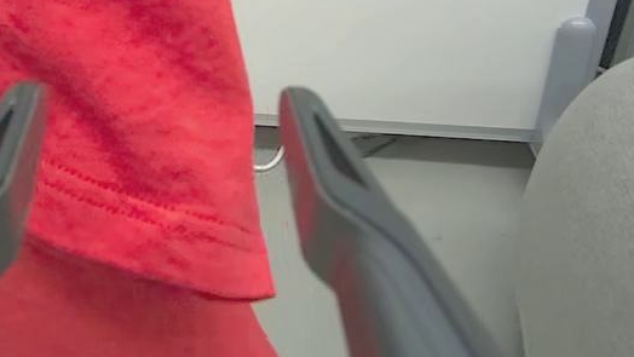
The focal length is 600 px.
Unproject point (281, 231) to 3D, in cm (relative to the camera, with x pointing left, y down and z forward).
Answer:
(4.9, 6.7, 78.5)

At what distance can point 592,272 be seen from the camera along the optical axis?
0.424 m

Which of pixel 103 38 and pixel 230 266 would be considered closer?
pixel 103 38

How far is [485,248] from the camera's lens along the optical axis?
79.6 cm

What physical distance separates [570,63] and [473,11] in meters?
0.132

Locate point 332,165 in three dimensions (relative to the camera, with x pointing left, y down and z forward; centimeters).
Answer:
(-0.2, -0.2, 8.9)

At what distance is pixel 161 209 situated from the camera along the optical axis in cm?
13.7

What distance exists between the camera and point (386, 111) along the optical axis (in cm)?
83.6

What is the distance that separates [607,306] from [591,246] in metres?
0.045

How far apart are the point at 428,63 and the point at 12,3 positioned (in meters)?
0.706

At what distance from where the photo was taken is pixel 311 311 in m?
0.707

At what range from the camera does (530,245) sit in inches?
21.75

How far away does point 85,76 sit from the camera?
125 millimetres

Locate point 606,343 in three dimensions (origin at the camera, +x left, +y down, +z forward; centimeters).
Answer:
(-15.7, 8.9, 39.4)

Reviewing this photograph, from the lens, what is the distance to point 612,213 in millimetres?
419

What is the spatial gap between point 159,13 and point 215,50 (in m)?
0.017

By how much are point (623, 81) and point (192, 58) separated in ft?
1.404

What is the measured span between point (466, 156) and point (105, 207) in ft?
2.734

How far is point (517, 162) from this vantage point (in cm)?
91.6
